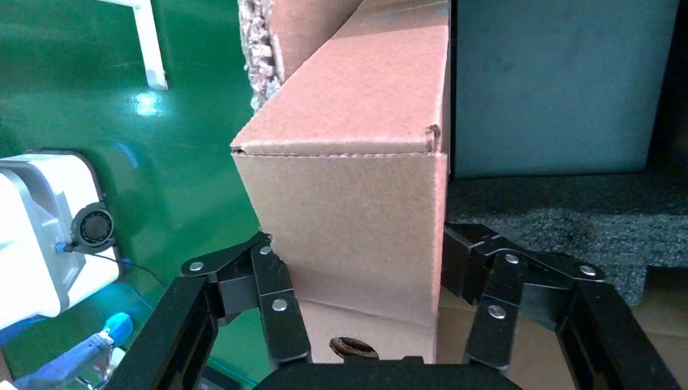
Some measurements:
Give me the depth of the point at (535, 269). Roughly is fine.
5 in
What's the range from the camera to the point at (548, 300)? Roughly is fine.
4 in
